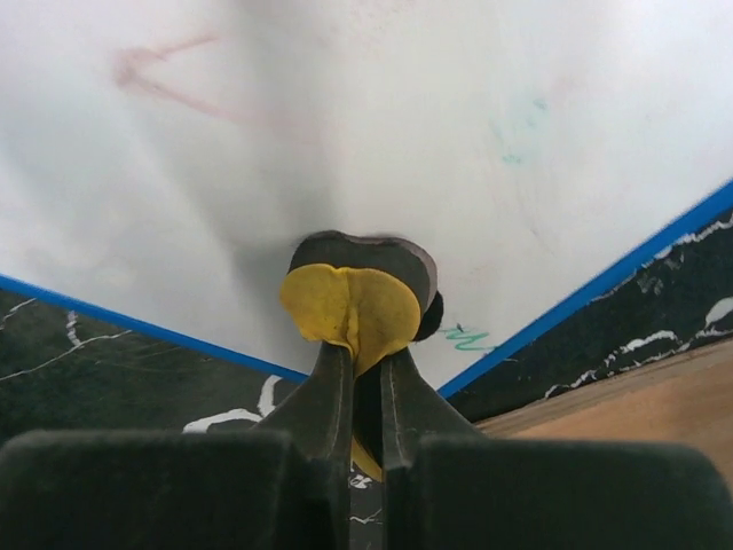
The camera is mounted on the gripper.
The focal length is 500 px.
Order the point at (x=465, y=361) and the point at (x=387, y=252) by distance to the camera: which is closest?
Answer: the point at (x=387, y=252)
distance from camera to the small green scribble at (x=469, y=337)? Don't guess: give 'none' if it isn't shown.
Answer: 15.3cm
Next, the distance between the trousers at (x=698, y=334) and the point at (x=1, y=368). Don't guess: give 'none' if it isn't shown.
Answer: none
